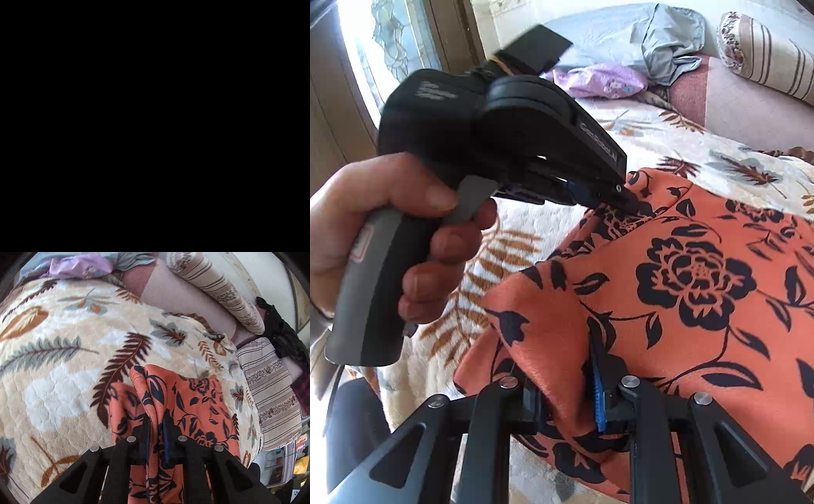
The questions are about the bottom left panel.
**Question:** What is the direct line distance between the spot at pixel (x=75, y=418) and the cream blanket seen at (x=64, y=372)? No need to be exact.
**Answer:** 3 inches

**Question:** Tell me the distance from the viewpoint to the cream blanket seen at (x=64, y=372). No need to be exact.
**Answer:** 6 inches

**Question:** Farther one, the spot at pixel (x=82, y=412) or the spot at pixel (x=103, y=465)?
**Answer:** the spot at pixel (x=82, y=412)

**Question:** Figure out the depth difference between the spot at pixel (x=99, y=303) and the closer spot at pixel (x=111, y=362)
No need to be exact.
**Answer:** 2 inches

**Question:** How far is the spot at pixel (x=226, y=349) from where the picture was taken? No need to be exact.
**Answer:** 24 inches

